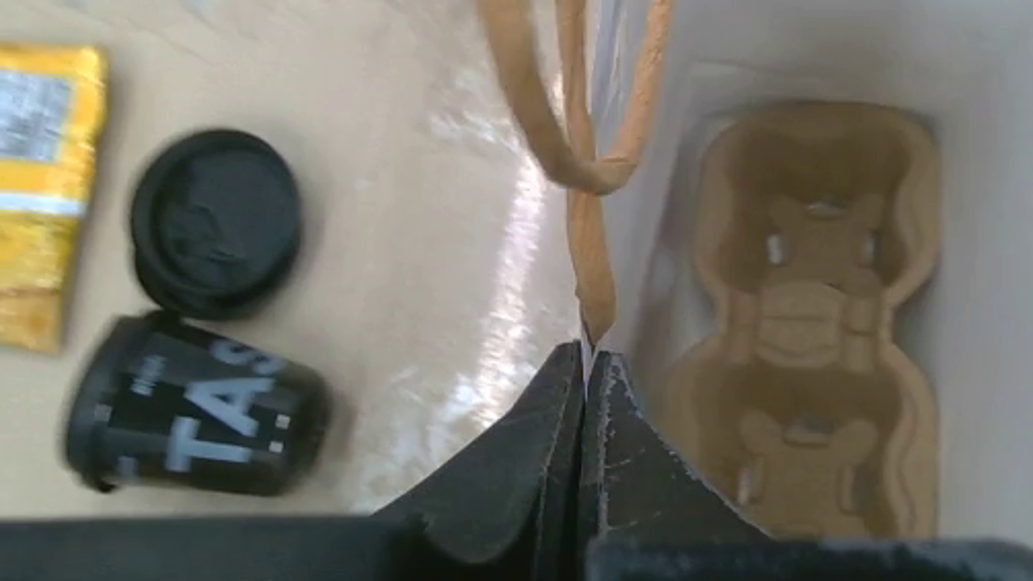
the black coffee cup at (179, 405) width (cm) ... 7.0
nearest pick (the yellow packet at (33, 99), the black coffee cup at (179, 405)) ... black coffee cup
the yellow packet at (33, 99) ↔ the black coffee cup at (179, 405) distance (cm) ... 21.3
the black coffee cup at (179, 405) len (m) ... 0.108
